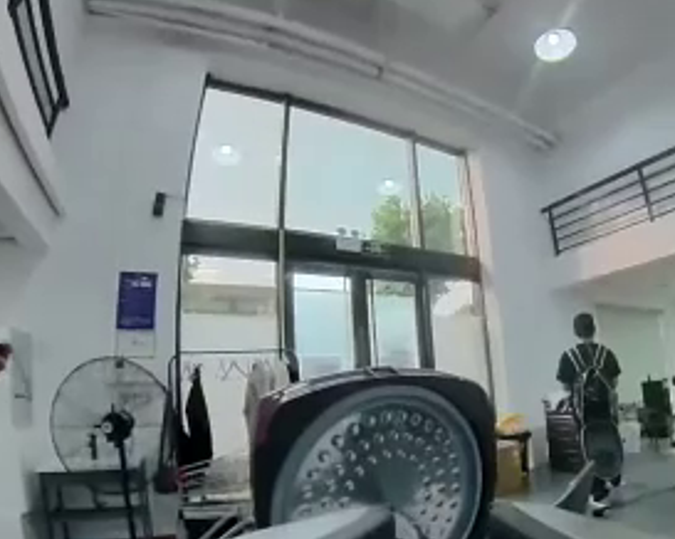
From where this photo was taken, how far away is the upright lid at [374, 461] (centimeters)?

Roughly 34.6 cm

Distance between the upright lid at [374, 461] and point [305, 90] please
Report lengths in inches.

Roughly 184.0 in

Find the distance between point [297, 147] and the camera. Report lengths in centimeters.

Roughly 428.0 cm

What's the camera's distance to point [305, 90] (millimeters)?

Roughly 4388 mm

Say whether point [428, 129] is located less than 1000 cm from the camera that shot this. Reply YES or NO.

YES

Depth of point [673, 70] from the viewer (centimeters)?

Roughly 332.1 cm

